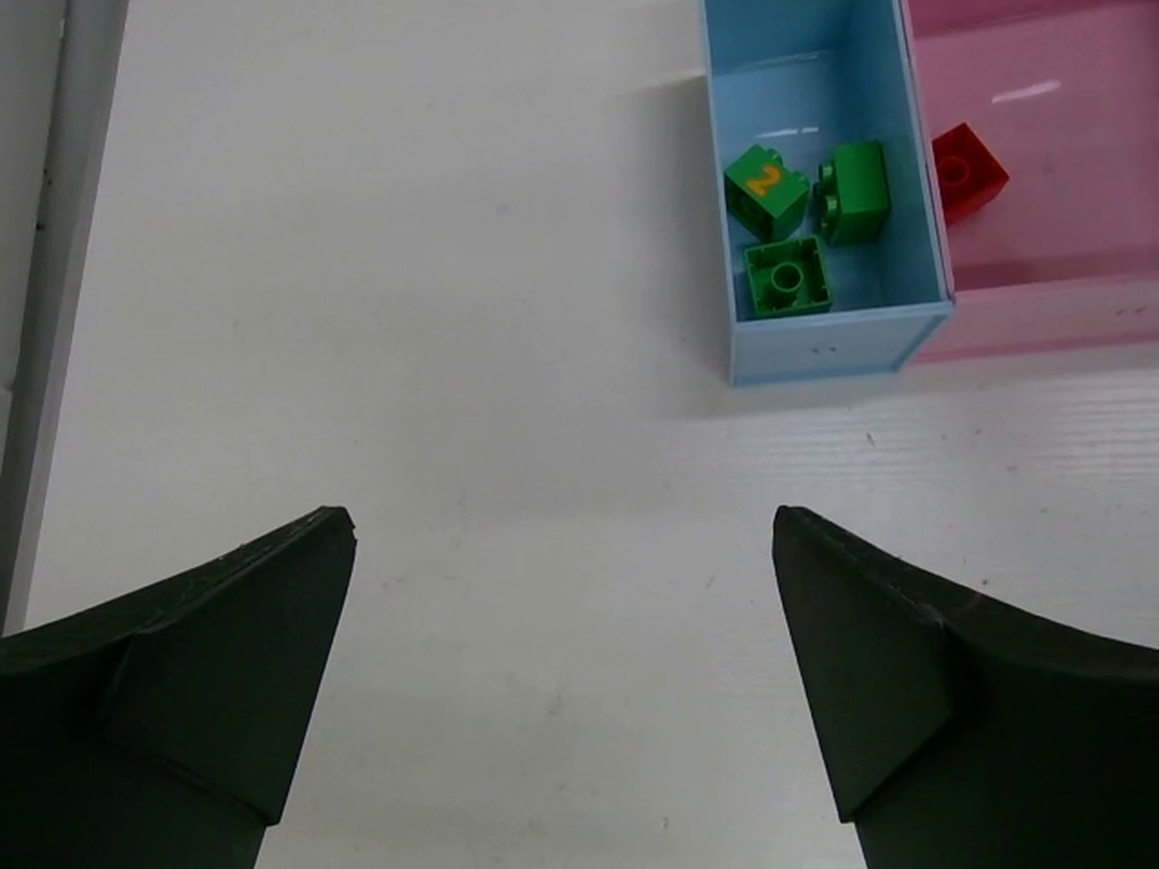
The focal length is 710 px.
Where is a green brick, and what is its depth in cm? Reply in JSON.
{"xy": [855, 185], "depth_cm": 29.2}
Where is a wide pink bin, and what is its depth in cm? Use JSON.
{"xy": [1053, 80], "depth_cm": 31.8}
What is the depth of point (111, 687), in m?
0.08
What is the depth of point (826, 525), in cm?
12.7
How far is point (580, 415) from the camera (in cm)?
33.1
